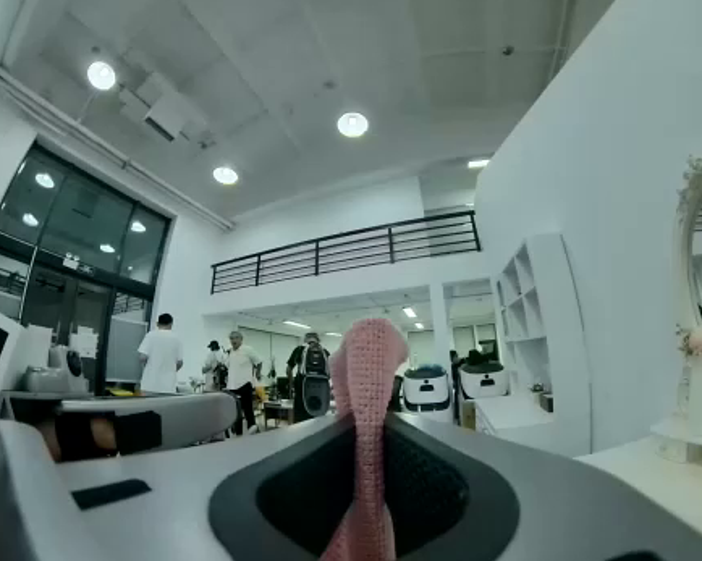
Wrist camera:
(1) How far is the surface at (204, 191) from the pink cloth at (364, 442), in m?
Solution: 6.71
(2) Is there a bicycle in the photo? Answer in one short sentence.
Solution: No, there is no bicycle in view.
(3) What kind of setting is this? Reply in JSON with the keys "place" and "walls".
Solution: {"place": "large indoor room with a high ceiling", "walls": "white"}
(4) Tell me how far into the scene the surface at (453, 409) sits, measured from the camera. Answer in m.
Solution: 2.61
(5) Looking at this photo, is the surface at (173, 303) or the surface at (204, 191) farther from where the picture was taken?
Solution: surface at (204, 191)
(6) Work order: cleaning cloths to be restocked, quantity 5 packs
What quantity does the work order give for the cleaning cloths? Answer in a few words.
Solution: 5 packs
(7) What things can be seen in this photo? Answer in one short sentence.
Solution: There is a pink textured cloth, grey and black equipment, several people, a black railing, white shelves, ceiling lights and large windows.
